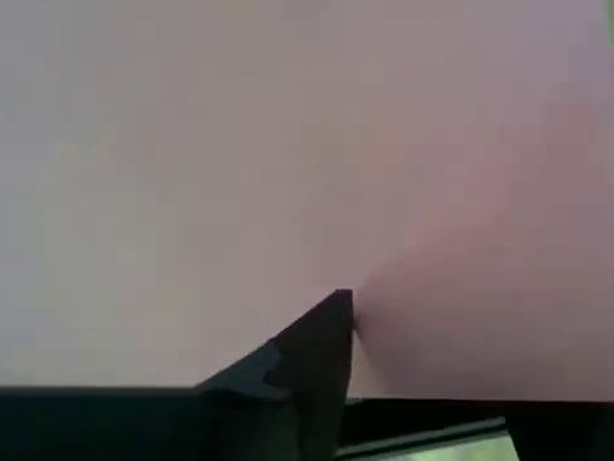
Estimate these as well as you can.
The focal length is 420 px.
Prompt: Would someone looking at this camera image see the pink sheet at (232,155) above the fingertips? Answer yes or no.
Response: Yes

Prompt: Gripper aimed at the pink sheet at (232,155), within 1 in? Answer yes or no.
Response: No

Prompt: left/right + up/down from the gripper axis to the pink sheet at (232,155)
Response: Left: 1.8 in, then up: 1.5 in

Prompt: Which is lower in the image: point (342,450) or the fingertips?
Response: Point (342,450)

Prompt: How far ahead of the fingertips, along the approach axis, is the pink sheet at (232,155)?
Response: 0.6 in

